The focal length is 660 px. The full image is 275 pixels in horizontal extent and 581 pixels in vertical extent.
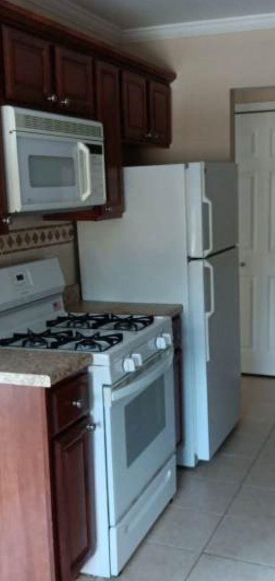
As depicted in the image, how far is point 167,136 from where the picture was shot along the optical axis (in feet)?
12.8

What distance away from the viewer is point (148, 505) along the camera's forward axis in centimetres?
281

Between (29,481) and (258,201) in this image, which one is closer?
(29,481)

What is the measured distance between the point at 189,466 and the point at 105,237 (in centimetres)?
129

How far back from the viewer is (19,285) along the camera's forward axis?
2839mm

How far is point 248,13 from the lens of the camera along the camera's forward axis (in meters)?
3.59

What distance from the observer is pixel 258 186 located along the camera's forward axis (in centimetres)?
484

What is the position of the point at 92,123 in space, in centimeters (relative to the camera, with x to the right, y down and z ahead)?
(-20, -74, 298)

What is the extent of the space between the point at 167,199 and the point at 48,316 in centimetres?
82

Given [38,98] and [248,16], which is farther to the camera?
[248,16]

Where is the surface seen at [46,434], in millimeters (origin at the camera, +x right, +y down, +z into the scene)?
(-297, 471, 2151)

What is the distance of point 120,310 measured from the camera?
3296 mm

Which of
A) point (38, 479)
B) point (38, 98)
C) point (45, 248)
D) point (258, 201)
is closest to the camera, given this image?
point (38, 479)

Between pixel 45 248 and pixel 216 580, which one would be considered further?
pixel 45 248

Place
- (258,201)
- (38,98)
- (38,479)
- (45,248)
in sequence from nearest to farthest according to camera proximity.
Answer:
(38,479) → (38,98) → (45,248) → (258,201)

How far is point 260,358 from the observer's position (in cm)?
504

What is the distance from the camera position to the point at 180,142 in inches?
156

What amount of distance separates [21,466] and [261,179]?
3234 mm

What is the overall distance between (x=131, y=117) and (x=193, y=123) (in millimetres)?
642

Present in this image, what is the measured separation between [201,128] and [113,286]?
3.72ft

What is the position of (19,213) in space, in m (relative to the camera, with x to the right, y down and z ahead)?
(-0.45, -0.29, 2.53)

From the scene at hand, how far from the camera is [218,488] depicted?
10.6ft

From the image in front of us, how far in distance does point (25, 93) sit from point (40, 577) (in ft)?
5.75
